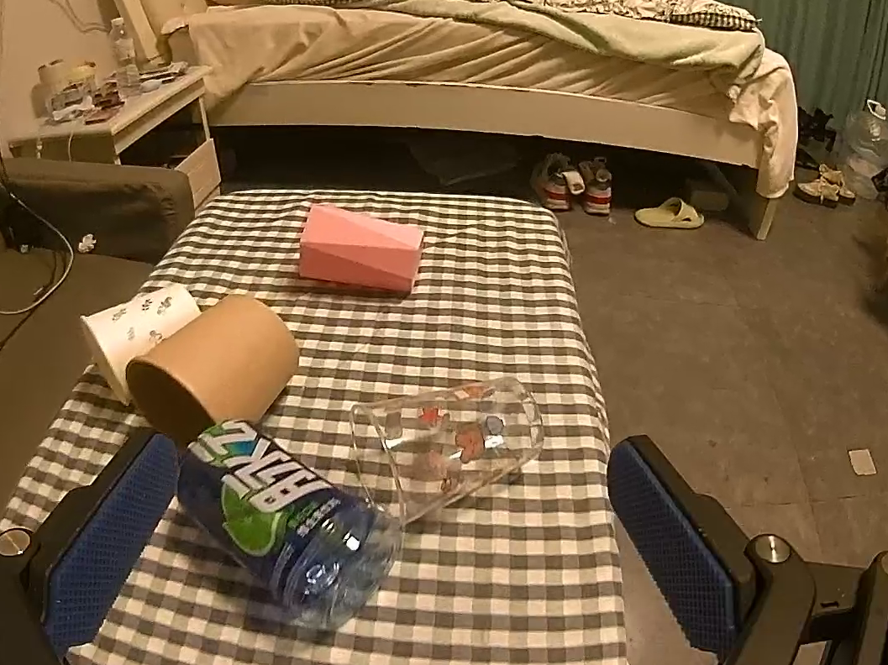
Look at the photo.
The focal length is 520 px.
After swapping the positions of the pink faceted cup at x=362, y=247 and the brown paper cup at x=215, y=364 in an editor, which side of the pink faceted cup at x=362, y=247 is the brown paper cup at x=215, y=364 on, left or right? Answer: Right
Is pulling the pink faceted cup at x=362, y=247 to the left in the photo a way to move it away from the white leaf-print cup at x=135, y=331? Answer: No
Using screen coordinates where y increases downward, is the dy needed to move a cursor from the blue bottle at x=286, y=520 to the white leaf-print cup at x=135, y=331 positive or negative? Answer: Negative
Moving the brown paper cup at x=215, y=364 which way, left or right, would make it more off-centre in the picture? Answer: Left
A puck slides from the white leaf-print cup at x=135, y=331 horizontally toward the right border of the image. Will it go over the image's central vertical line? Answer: Yes
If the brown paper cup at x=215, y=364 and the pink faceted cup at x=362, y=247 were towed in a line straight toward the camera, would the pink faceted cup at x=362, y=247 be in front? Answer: No
